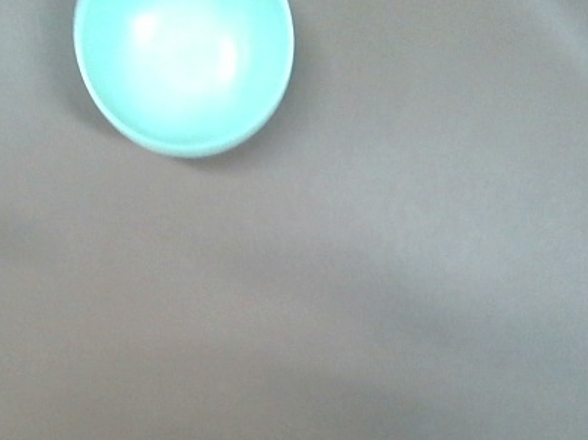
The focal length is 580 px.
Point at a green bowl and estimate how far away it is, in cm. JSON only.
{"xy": [185, 42], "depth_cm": 39.7}
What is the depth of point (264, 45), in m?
0.38
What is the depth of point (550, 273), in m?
0.47
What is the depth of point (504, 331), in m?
0.47
